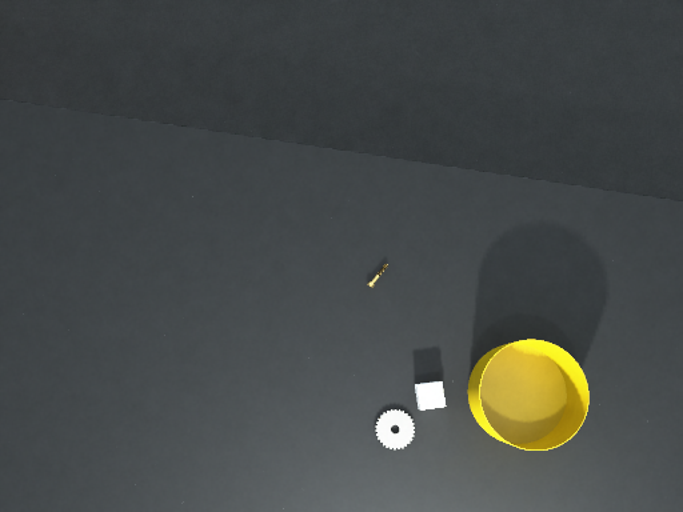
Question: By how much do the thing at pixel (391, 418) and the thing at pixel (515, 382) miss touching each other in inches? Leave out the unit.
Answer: 3

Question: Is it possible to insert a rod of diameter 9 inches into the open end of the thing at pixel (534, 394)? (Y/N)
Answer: N

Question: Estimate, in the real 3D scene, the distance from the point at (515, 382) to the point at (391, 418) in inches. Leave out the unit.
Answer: 8

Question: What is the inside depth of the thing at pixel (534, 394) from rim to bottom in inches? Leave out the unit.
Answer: 4

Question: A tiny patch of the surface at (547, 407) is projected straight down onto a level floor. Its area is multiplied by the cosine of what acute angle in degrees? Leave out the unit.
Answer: 0

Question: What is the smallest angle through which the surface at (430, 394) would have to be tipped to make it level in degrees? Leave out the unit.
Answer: 0

